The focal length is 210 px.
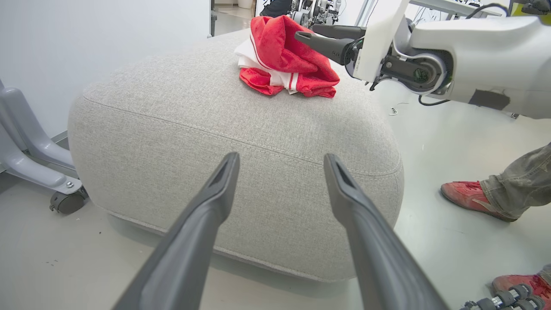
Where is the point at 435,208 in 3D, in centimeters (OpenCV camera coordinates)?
(55.8, 21.0, 72.4)

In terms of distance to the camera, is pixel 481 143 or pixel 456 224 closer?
pixel 456 224

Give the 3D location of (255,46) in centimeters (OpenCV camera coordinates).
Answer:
(-3.1, -15.8, 32.6)

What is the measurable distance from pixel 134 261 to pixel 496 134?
2.101 m

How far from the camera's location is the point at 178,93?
30.9cm

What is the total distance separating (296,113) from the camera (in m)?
0.312

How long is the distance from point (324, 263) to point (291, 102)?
0.832 ft

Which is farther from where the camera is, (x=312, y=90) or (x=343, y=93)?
(x=343, y=93)

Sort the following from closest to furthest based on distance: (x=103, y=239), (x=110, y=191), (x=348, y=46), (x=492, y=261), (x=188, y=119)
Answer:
(x=348, y=46) < (x=188, y=119) < (x=110, y=191) < (x=103, y=239) < (x=492, y=261)

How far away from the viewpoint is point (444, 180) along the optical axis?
0.865 meters

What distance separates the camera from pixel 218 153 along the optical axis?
274mm

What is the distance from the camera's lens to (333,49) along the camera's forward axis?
0.245 meters

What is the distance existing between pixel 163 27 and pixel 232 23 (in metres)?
2.766

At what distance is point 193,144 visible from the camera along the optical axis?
0.278 metres

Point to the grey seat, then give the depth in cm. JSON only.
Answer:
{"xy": [193, 120], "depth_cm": 28.5}

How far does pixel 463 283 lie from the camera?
515 mm

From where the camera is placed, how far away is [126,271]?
40.9cm

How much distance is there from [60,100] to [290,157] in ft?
2.247
